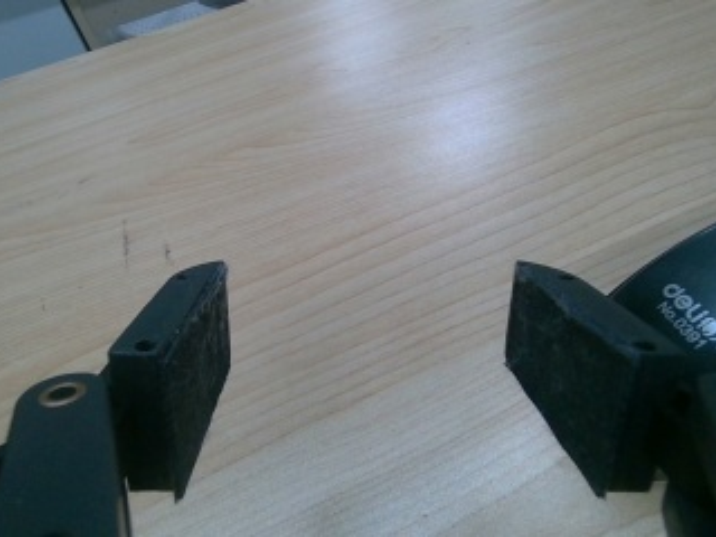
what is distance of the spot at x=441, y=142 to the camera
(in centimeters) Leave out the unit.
27
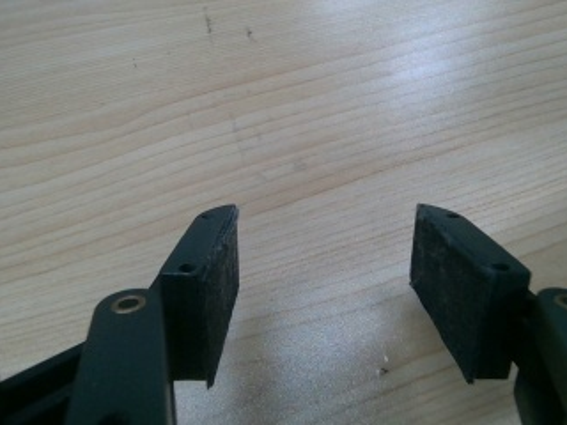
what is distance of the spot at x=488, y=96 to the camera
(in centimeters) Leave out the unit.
17
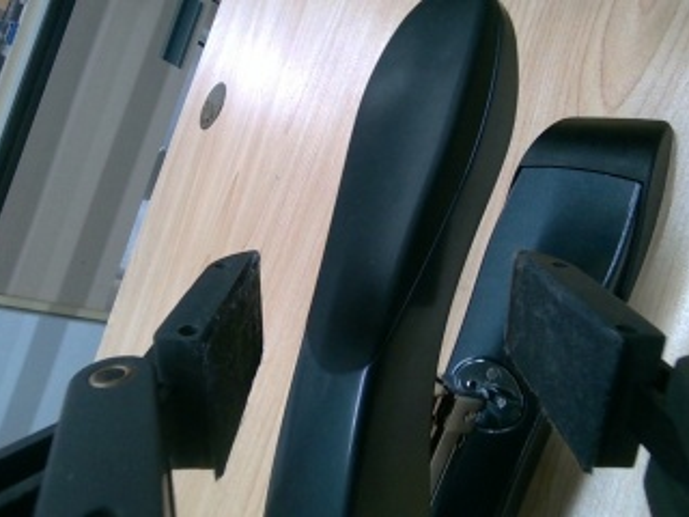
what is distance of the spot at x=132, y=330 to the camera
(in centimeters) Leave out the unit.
46
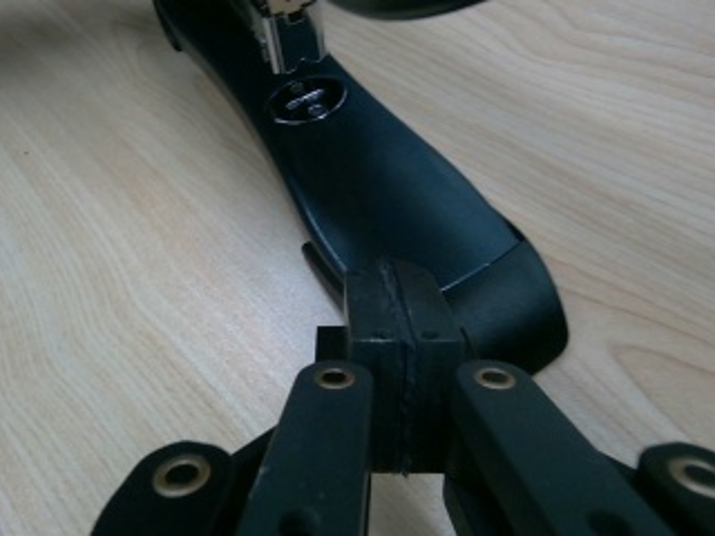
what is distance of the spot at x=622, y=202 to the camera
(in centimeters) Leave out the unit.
15
